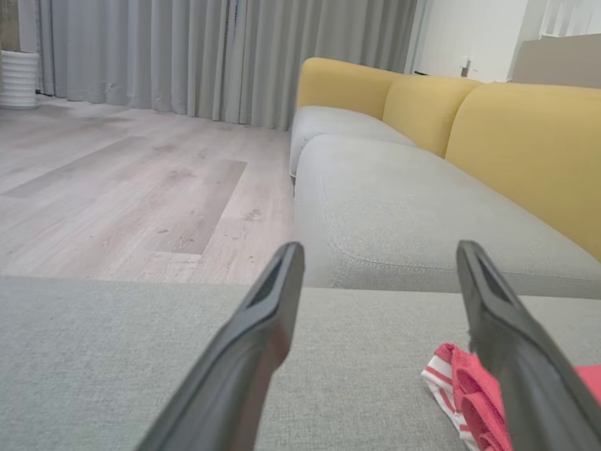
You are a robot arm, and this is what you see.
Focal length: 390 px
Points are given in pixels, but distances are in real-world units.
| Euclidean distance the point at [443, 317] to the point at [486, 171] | 100.8 centimetres |
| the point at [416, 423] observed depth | 23.2 centimetres |
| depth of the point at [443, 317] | 36.0 centimetres |
